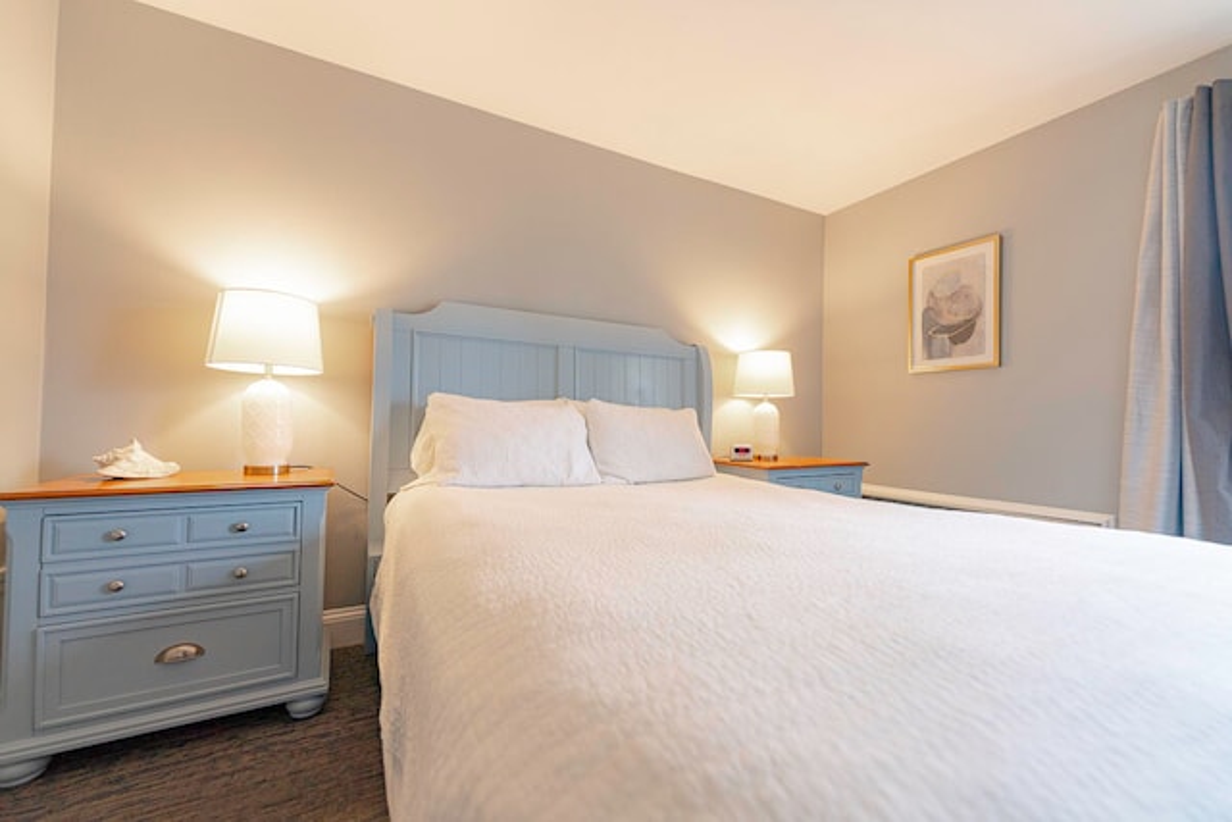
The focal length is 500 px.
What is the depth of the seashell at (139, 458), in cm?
150.6
